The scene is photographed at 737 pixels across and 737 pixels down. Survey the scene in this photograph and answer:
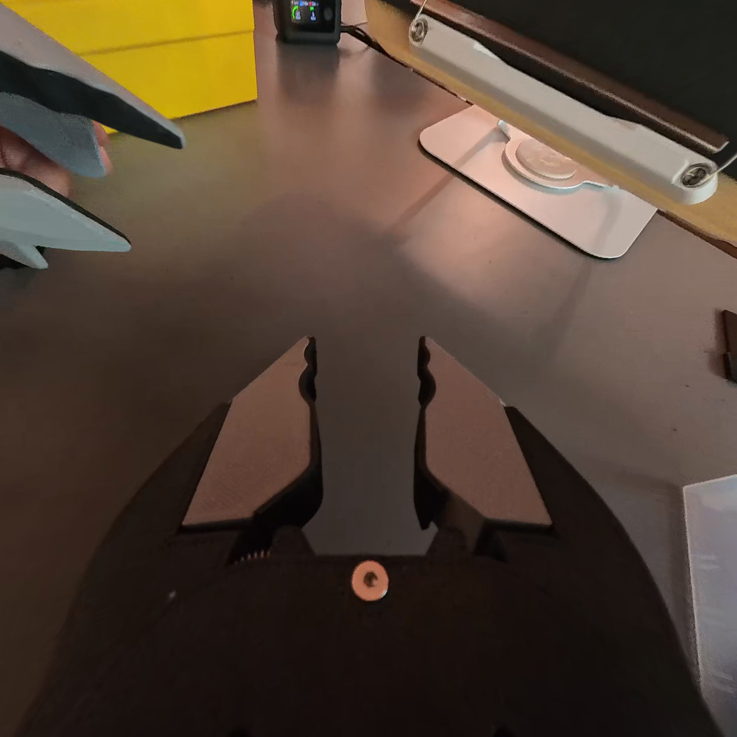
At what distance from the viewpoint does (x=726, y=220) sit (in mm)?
175

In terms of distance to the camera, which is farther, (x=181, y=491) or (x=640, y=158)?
(x=640, y=158)

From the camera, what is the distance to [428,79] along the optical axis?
38.6cm

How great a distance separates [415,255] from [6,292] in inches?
10.23

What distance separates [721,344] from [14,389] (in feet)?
1.513

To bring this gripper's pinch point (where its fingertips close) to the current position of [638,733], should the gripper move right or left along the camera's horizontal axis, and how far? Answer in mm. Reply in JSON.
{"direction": "right", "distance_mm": 32}

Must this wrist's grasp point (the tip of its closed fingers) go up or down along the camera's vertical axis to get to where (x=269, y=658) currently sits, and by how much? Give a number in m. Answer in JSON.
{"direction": "down", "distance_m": 0.053}

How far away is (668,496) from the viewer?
0.177 metres

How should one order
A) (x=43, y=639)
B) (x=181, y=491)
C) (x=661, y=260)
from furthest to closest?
(x=661, y=260), (x=43, y=639), (x=181, y=491)

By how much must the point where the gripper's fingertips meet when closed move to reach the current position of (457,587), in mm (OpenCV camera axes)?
(15, 49, -104)

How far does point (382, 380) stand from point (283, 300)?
85 millimetres

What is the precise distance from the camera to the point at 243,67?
0.281 m

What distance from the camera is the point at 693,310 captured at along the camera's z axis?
252 millimetres

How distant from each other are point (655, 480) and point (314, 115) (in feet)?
1.355

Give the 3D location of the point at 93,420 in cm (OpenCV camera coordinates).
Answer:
(-13.9, 2.6, 15.6)

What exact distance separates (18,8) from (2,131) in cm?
11.9

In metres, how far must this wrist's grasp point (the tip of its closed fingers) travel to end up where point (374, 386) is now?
0.041

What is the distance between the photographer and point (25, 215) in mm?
97

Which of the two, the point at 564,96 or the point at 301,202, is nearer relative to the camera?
the point at 564,96

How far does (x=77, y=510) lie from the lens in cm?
13.8

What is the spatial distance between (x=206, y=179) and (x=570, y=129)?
0.260 meters

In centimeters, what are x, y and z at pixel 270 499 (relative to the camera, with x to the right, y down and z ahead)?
(-2.1, 2.8, 6.6)

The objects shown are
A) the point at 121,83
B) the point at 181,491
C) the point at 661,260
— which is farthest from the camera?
the point at 661,260

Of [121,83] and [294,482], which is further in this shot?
[121,83]

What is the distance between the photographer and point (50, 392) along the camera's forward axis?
160mm

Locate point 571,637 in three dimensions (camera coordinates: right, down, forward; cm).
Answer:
(2.9, 3.8, 4.4)

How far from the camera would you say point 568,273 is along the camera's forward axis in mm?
253
